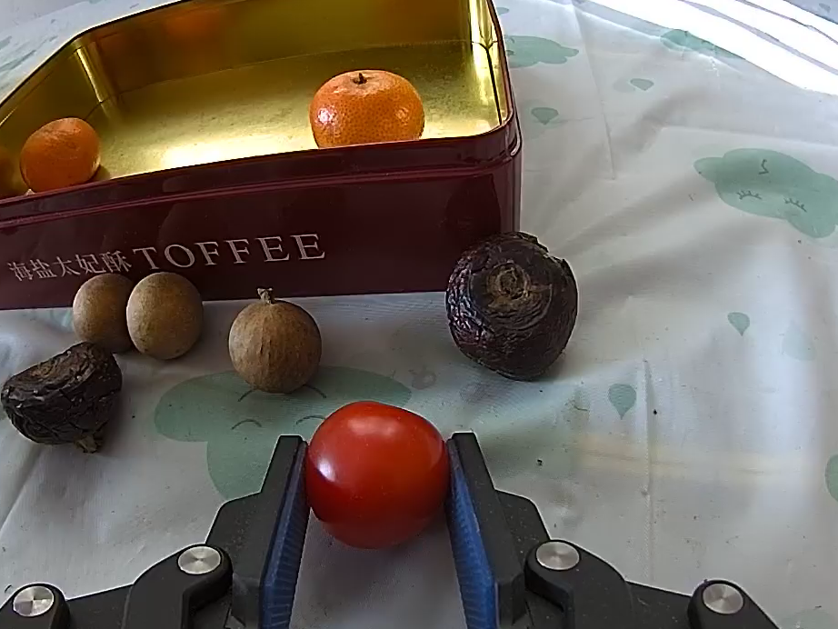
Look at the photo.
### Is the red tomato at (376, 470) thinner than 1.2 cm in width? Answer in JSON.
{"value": false}

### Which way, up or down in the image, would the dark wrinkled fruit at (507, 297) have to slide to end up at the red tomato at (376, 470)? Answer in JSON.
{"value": "down"}

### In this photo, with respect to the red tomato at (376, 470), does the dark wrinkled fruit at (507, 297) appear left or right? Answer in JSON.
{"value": "right"}

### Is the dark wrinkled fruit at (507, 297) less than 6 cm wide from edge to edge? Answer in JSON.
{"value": true}

